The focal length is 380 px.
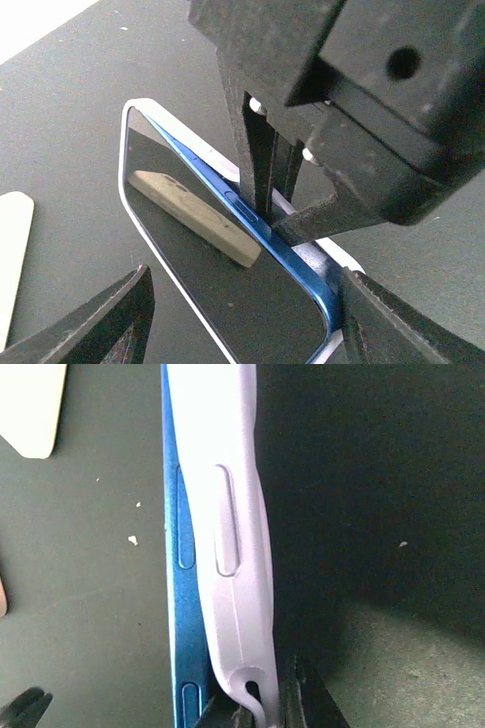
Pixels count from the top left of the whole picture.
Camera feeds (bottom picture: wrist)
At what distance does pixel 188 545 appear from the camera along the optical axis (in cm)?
7.3

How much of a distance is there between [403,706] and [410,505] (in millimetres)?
62

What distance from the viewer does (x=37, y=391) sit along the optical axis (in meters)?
0.188

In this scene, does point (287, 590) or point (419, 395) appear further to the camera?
point (287, 590)

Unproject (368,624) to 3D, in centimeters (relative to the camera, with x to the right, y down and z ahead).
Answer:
(4.0, 2.5, 11.7)

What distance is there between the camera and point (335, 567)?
4.74 inches

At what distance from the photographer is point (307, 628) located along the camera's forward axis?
130 mm

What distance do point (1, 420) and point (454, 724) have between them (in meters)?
0.252

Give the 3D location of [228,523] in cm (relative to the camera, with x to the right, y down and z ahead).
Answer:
(-0.2, -0.4, 6.2)

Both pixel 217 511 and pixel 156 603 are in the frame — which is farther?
pixel 156 603

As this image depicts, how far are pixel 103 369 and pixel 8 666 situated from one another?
0.249 meters

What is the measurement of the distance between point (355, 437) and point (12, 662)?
1.009 feet

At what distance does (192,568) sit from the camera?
7.3 cm

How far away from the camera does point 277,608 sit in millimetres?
137

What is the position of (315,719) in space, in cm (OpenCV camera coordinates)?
(1.2, 2.9, 6.3)

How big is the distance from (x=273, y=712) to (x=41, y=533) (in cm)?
21.0

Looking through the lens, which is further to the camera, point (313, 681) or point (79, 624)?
point (79, 624)

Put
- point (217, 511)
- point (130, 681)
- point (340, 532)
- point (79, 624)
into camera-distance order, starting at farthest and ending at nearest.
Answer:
point (79, 624) → point (130, 681) → point (340, 532) → point (217, 511)

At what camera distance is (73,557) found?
21.5 centimetres

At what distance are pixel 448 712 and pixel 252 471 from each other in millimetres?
95

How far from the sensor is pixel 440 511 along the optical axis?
0.324ft

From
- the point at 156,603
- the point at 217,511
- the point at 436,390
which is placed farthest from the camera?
the point at 156,603

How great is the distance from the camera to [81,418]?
18.7 centimetres
